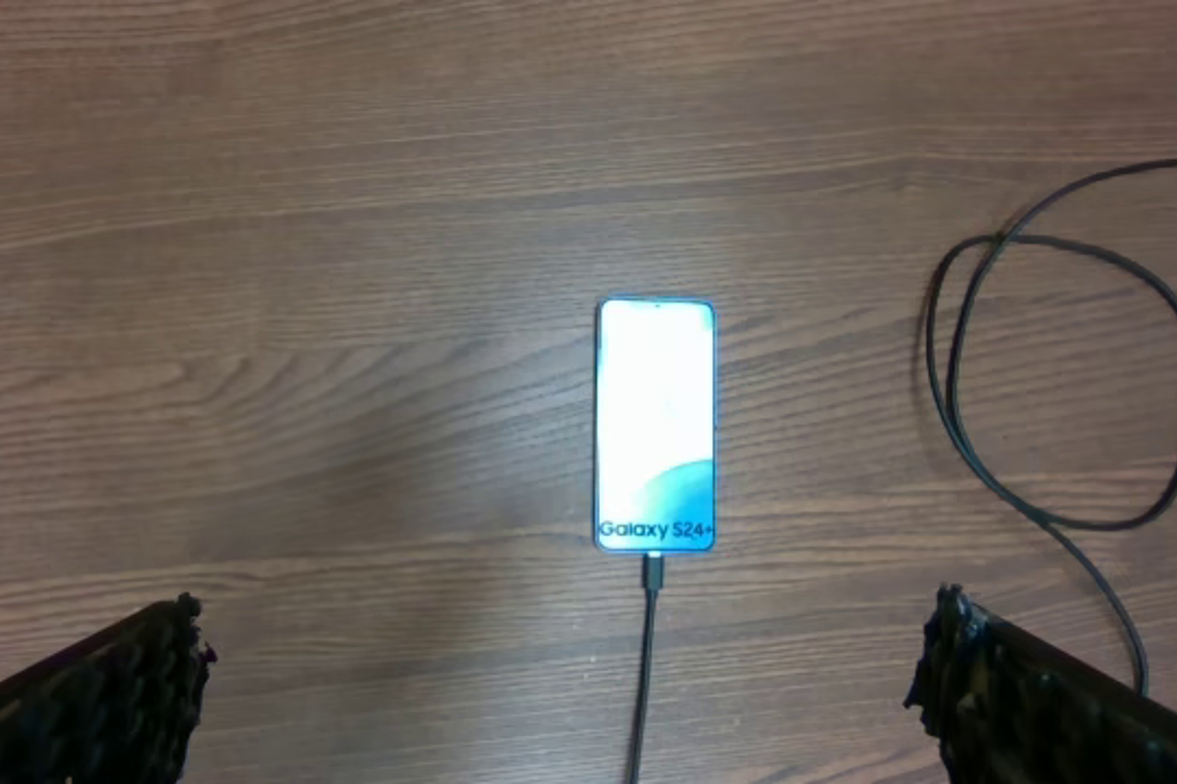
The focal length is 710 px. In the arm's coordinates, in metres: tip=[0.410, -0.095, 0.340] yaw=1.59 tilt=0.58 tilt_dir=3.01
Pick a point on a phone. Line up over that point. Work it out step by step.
Phone: at (657, 334)
Going straight down, the gripper lands at: (479, 514)
Offset right in the picture ≈ 0.108 m
Offset up in the picture ≈ 0.115 m
Picture right, in the arm's axes = (cos(yaw), sin(yaw)) = (cos(1.59), sin(1.59)) = (-0.019, 1.000)
Picture up, in the arm's axes = (-sin(yaw), cos(yaw)) = (-1.000, -0.019)
Move = offset right · picture right + offset up · picture up = 0.108 · (-0.019, 1.000) + 0.115 · (-1.000, -0.019) = (-0.117, 0.106) m
Goal = tip + move = (0.410, -0.095) + (-0.117, 0.106) = (0.293, 0.011) m
Length of the move = √((-0.117)² + 0.106²) = 0.158 m
Already lined up (within 0.02 m)? 0.158 ≥ 0.02, so no
